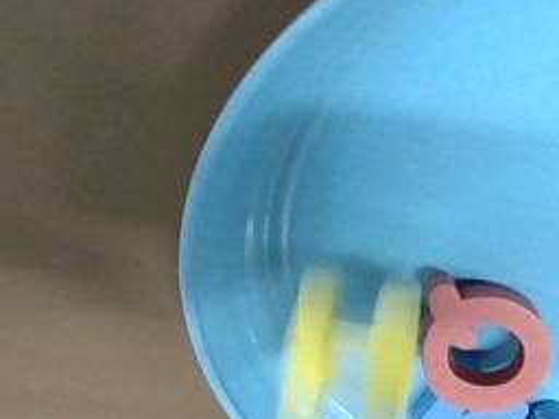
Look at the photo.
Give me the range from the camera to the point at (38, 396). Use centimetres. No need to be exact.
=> Roughly 26 cm
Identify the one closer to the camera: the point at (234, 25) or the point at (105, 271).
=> The point at (234, 25)
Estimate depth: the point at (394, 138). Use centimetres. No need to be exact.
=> Roughly 18 cm
